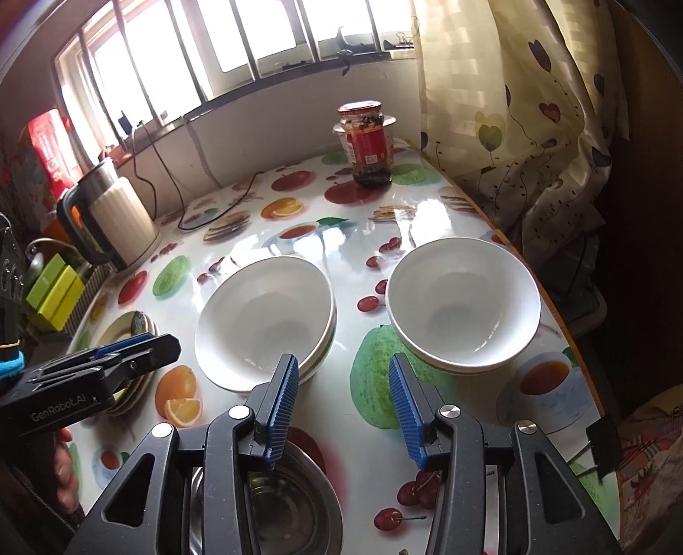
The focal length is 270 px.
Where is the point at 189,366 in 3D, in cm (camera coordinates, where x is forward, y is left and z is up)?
(24.3, 16.5, -9.4)

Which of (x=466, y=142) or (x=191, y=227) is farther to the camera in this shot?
(x=191, y=227)

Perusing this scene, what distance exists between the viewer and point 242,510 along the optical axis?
3.9cm

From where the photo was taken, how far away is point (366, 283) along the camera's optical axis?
270 mm

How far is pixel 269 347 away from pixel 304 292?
0.188 feet

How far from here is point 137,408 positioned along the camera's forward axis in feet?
0.701

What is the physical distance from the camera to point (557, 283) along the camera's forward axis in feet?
1.520

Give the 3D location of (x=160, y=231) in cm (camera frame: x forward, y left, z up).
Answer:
(53.3, 43.7, 11.8)

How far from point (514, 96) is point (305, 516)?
662mm

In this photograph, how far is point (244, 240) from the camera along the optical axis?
38.4 centimetres

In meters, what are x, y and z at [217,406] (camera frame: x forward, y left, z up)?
(0.205, 0.114, -0.117)

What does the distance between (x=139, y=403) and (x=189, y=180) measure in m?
0.567

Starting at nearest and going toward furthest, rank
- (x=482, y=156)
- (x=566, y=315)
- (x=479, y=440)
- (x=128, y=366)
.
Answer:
(x=479, y=440), (x=128, y=366), (x=482, y=156), (x=566, y=315)

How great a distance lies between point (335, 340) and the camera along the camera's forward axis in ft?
0.759

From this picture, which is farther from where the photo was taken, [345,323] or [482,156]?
[482,156]

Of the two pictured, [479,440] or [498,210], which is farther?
[498,210]

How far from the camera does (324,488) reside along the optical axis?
0.392 feet

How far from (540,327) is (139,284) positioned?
0.583 m

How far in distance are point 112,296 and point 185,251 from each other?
0.206 meters

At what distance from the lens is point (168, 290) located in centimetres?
34.9

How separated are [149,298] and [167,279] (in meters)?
0.044

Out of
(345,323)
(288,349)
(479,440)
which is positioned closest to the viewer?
(479,440)

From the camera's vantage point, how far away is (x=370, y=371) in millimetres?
204
